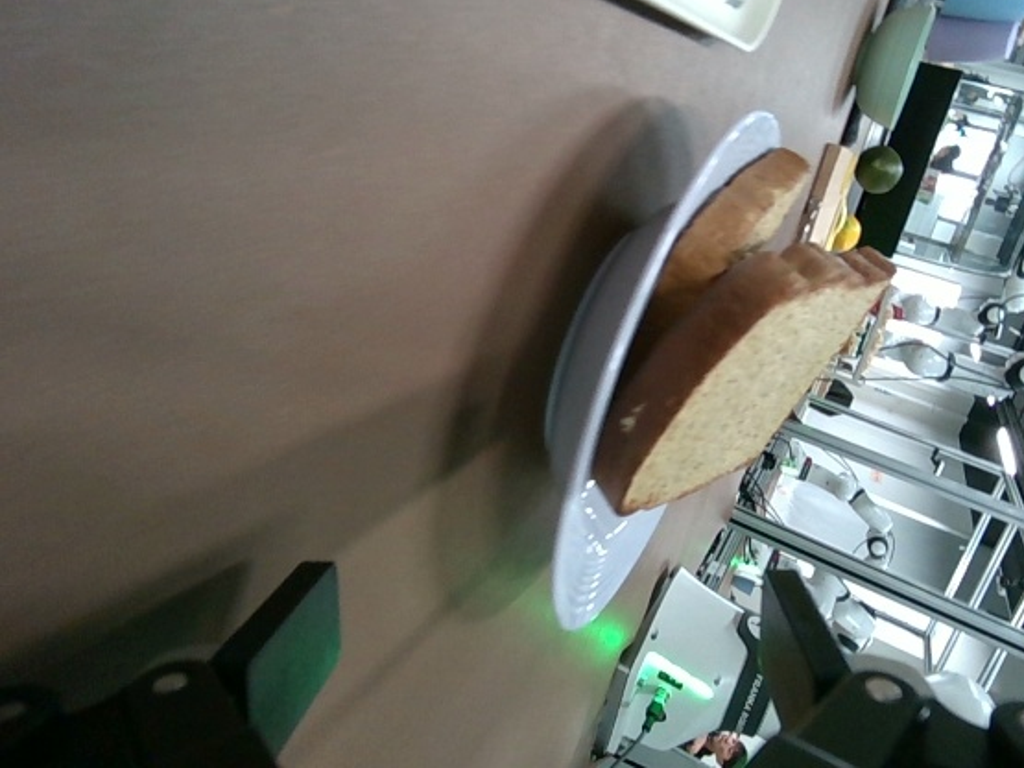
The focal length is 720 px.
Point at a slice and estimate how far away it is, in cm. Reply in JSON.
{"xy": [724, 379], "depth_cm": 22.5}
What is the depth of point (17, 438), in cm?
9.0
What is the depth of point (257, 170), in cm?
11.0
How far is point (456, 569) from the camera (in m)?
0.238
